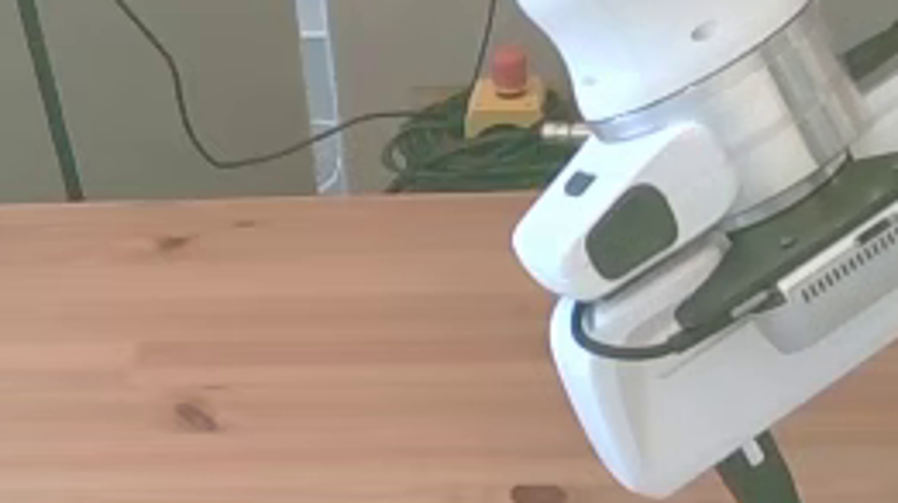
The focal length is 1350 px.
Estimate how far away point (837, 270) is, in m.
0.473
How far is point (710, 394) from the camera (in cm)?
47.0
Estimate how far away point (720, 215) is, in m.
0.438
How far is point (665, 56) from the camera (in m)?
0.428
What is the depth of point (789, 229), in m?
0.453
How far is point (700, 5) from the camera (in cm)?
42.3
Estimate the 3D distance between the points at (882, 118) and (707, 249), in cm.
8.1
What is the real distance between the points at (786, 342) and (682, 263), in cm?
5.4
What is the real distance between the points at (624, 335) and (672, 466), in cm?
5.2
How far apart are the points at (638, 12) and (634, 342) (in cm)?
11.1
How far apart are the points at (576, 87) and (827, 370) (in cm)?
13.4
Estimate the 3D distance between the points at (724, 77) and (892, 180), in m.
0.089
